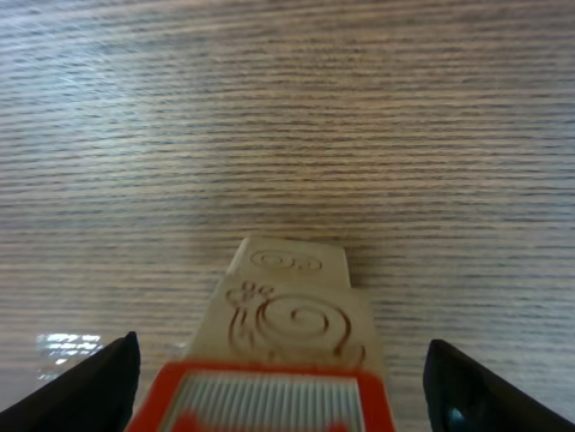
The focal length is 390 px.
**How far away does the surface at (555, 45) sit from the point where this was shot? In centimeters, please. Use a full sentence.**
The depth of the surface at (555, 45) is 9.6 cm.

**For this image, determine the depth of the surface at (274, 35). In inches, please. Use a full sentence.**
The surface at (274, 35) has a depth from the camera of 3.9 in.

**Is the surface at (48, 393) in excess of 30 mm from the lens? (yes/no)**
yes

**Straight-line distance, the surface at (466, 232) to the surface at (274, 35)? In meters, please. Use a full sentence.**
Measured point to point, the surface at (466, 232) and the surface at (274, 35) are 0.075 m apart.

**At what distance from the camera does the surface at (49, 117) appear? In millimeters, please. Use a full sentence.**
In camera coordinates, the surface at (49, 117) has a depth of 111 mm.

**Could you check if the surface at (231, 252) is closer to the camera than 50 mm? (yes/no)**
no

